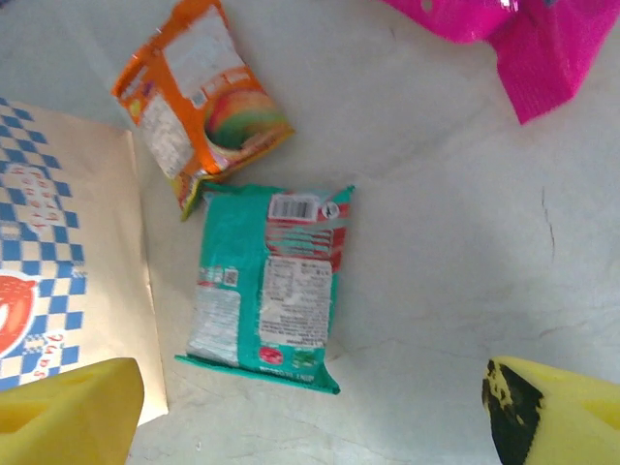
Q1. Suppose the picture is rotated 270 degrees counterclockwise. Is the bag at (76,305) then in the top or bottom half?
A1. top

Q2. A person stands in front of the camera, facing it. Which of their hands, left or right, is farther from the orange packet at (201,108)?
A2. left

